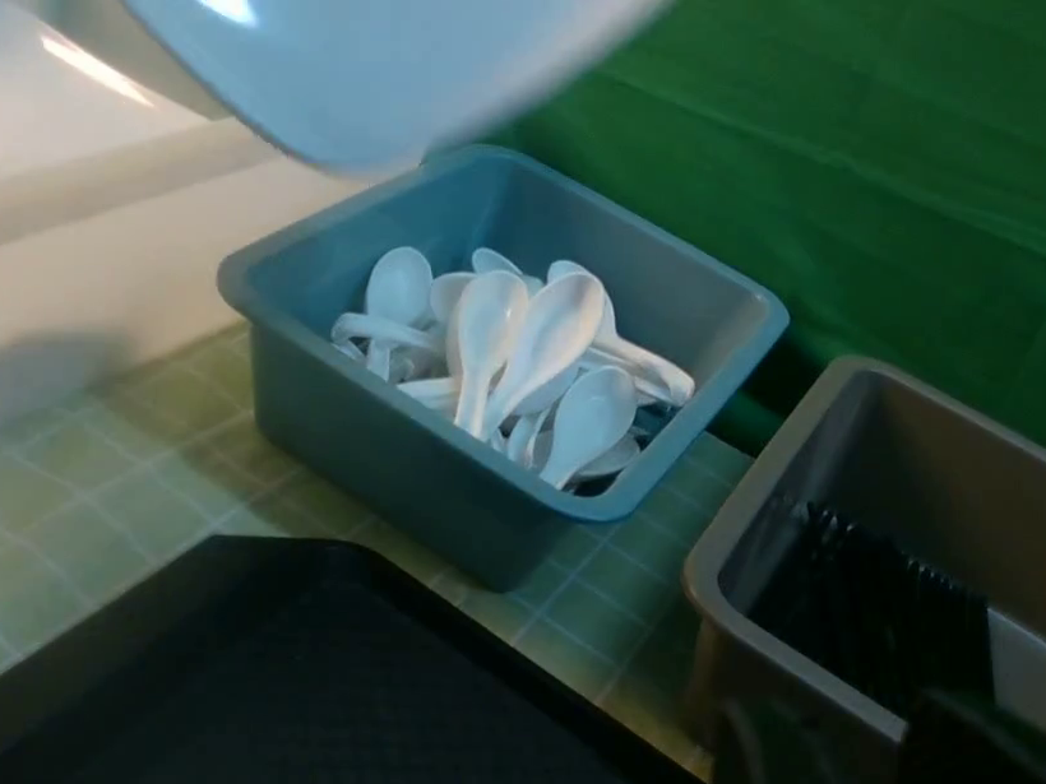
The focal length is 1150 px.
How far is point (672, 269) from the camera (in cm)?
72.0
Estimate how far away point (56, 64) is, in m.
0.827
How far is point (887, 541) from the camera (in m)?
0.705
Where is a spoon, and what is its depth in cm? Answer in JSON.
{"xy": [595, 416], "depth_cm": 64.4}
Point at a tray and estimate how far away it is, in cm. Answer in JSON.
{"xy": [277, 747], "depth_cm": 46.8}
